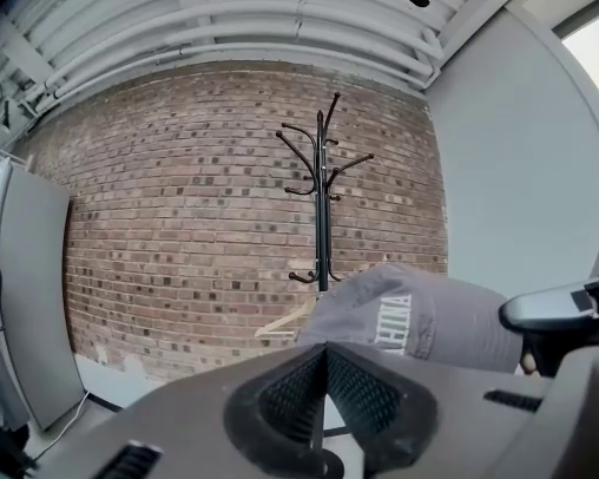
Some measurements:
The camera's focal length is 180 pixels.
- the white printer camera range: white printer not found
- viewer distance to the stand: 67.0 cm
